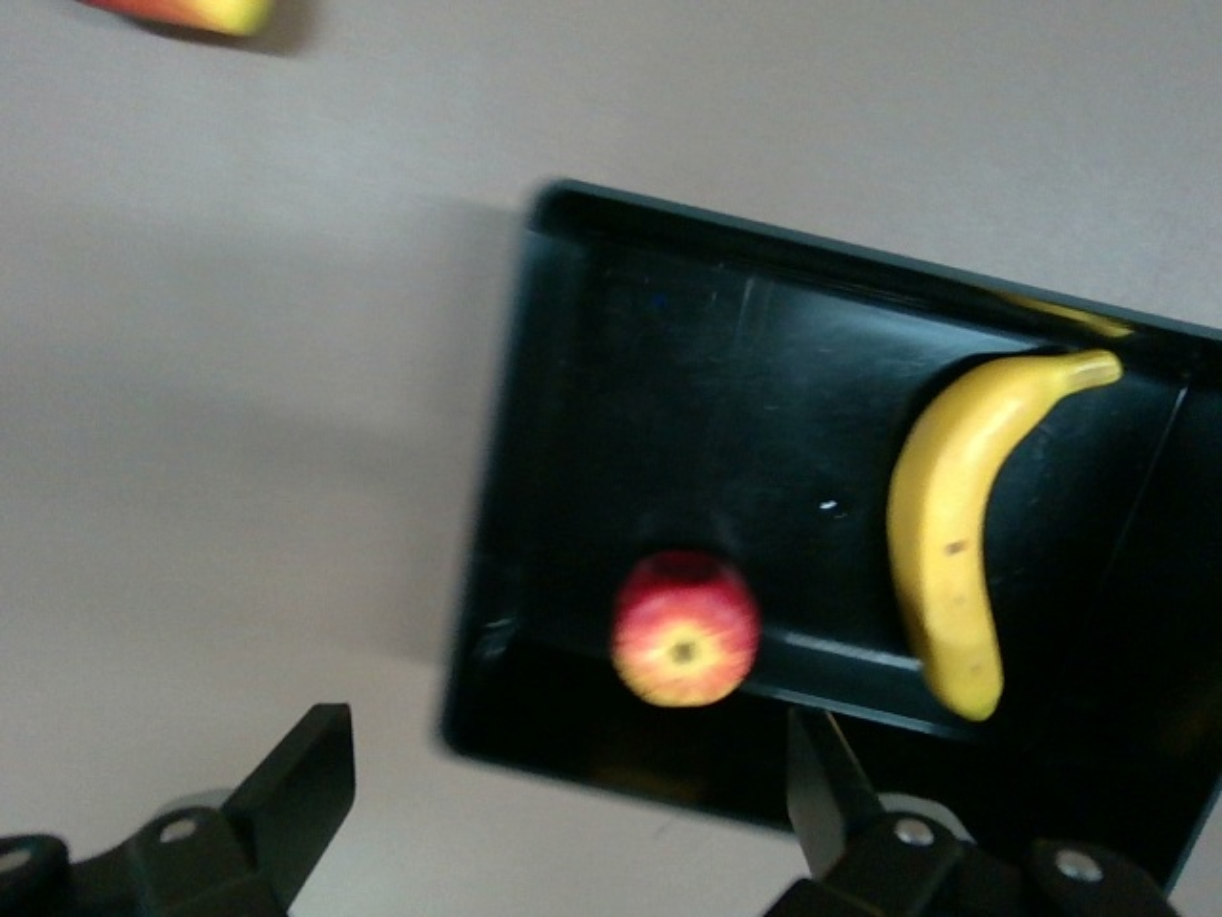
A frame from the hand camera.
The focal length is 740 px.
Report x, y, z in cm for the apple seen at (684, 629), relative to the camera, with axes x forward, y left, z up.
33.6, -3.1, -7.4

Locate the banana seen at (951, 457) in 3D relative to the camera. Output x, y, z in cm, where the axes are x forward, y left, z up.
33.1, -15.0, 0.4

